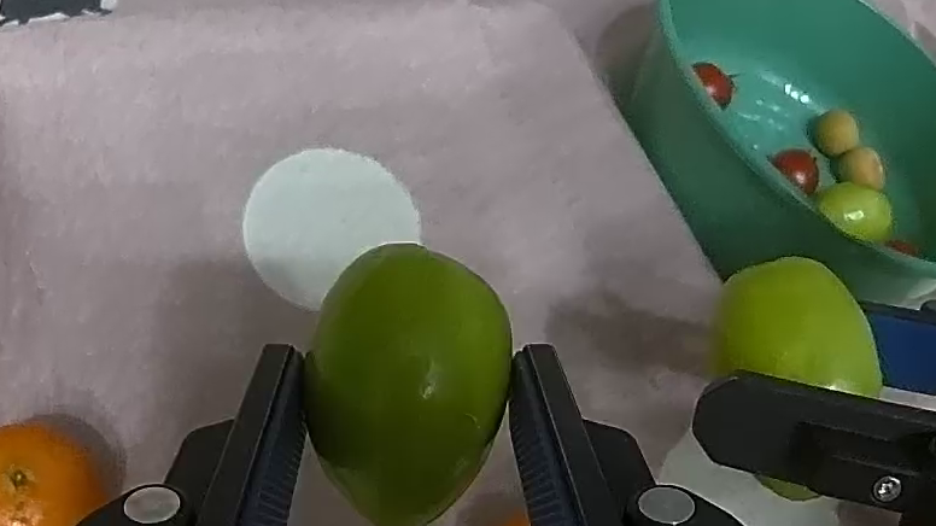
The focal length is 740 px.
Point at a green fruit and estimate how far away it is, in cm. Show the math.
Pixel: (407, 385)
Opposite edges: (307, 359), (500, 417)
Size in the image = √((500 - 307)² + (417 - 359)²) = 202 px
True size ≈ 3.1 cm
Depth = focal length · true size / size in the image = 740 · 3.1 / 202 = 11.4 cm
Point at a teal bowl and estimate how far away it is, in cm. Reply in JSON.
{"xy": [795, 42], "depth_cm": 38.8}
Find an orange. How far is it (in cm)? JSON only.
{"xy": [25, 484], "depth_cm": 17.1}
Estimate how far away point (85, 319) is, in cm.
24.2
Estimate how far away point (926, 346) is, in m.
0.14
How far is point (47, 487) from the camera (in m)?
0.17
